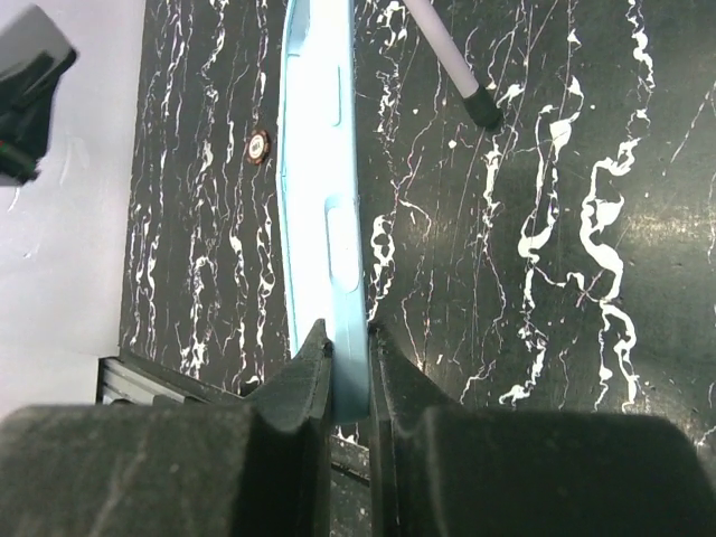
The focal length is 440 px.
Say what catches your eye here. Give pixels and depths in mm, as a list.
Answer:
- phone case (319, 168): 117 mm

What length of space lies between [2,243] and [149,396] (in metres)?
0.313

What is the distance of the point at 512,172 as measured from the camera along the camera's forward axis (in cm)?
30.6

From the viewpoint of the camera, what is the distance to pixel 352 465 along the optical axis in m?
0.391

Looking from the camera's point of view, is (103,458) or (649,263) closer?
(103,458)

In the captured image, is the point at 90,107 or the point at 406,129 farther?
the point at 90,107

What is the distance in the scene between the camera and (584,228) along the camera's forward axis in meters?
0.274

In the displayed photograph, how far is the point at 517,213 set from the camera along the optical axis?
0.994 ft

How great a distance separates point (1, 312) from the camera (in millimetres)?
645

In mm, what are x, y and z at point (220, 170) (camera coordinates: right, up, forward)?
(-172, 128, 547)

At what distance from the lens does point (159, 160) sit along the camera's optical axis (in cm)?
65.9

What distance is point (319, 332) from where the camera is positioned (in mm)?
129

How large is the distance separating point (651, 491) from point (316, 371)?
74 mm

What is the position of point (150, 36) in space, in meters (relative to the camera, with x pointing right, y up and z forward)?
(-0.338, 0.384, 0.705)

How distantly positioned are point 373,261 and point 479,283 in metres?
0.101

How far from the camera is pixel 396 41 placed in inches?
14.90

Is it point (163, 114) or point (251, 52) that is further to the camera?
point (163, 114)

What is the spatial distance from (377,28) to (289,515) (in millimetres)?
420
